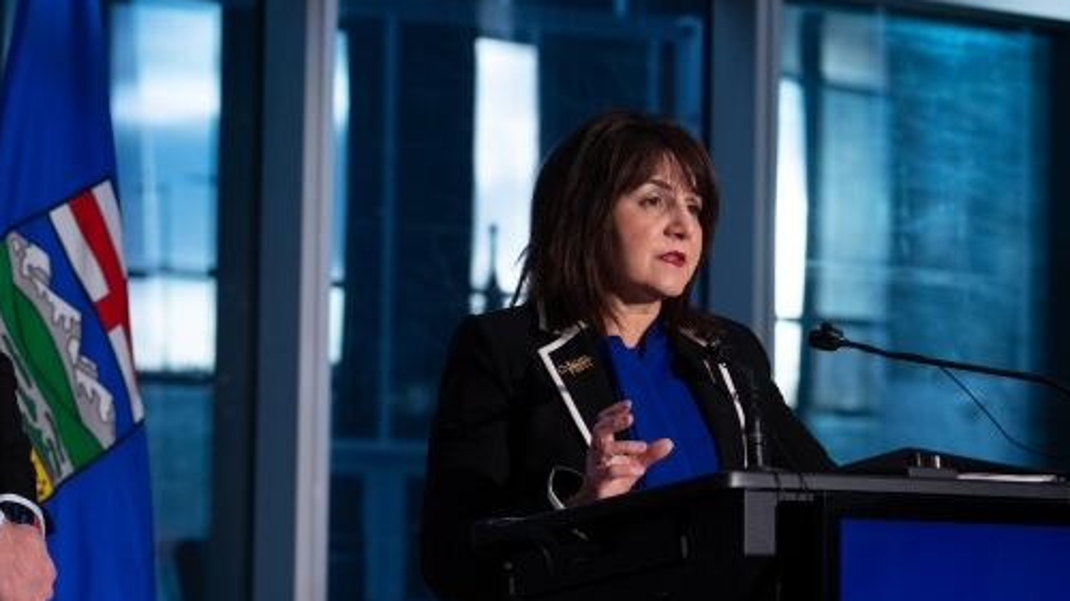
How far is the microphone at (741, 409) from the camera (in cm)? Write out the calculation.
Edges: (718, 337), (756, 469)
True span across the line of sight ≈ 16.4 cm
Apparent span = √((756 − 718)² + (469 − 337)²) = 137 px
Focal length ≈ 4470 px
Depth = focal length × true span ÷ apparent span = 4470 × 16.4 ÷ 137 = 535.1 cm
